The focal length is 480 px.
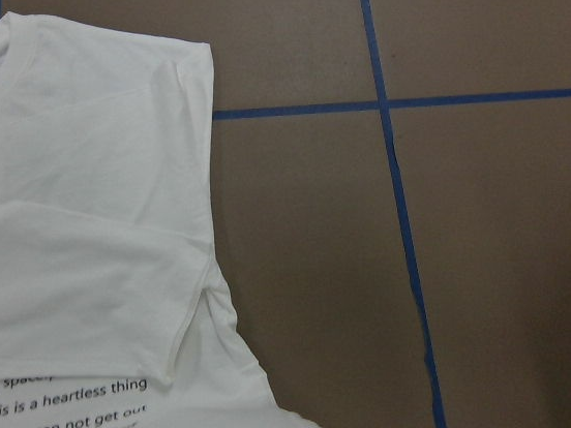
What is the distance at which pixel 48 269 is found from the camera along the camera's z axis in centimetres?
42.3

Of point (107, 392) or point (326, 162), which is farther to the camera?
point (326, 162)

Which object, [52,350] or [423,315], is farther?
[423,315]

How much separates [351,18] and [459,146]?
0.185 m

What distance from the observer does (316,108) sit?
49.7 centimetres

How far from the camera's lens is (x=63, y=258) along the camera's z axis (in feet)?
1.398

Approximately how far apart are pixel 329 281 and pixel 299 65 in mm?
231

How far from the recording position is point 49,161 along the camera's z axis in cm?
44.8

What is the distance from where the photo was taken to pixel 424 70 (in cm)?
52.2

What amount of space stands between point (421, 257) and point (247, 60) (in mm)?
270

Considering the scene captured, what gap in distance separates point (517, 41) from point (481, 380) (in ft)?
1.221

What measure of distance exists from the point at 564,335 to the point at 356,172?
0.820 ft

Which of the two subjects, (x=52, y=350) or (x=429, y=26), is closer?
(x=52, y=350)

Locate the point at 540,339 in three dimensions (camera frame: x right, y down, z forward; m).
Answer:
(0.240, 0.118, 0.454)

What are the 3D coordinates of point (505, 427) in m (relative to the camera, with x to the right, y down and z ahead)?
(0.196, 0.190, 0.429)

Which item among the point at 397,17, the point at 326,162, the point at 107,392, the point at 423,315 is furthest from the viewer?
the point at 397,17

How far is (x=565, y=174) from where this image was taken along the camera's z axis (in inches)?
19.86

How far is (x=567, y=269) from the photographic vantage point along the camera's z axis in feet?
1.563

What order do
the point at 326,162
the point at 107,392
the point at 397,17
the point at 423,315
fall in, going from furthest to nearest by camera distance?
the point at 397,17, the point at 326,162, the point at 423,315, the point at 107,392

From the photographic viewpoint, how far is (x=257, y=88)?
0.497 m

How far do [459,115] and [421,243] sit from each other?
5.90 inches

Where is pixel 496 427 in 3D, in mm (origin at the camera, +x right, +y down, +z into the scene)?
(187, 190, 428)

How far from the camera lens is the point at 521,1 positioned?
22.03 inches
